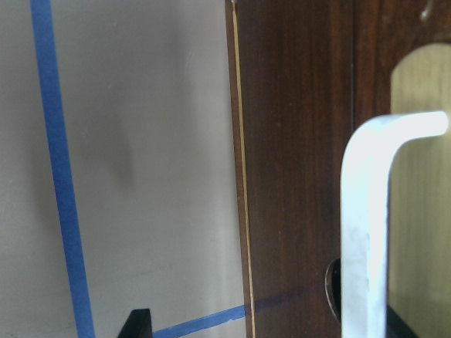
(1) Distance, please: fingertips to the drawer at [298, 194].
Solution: It's 6.8 cm.
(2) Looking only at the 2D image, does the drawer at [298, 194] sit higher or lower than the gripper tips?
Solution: The drawer at [298, 194] is higher in the 2D image.
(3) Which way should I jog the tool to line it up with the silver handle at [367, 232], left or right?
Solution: Right.
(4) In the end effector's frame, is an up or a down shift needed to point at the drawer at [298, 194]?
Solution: It's up.
